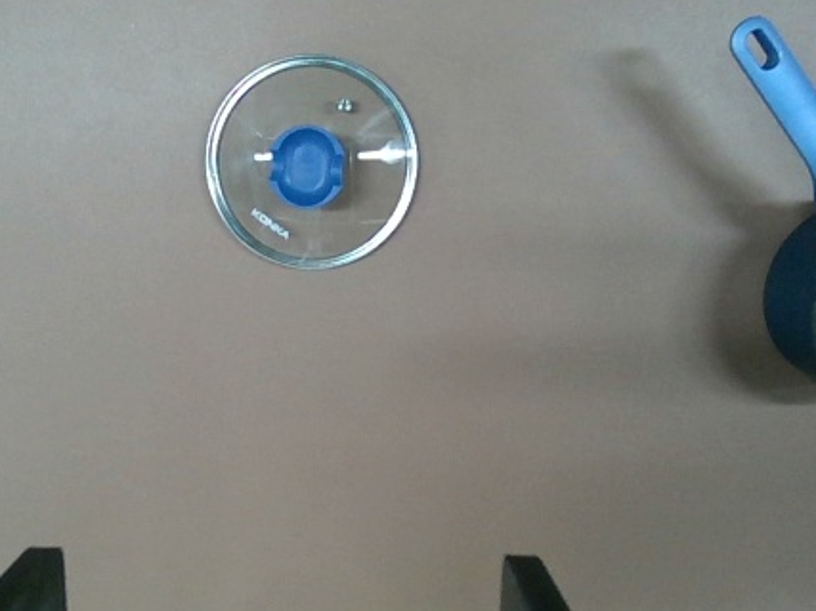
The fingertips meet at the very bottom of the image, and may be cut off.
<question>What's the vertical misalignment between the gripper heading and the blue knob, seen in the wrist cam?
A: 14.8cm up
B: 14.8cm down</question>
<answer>A: 14.8cm up</answer>
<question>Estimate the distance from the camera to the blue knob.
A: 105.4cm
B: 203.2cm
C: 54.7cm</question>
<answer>C: 54.7cm</answer>
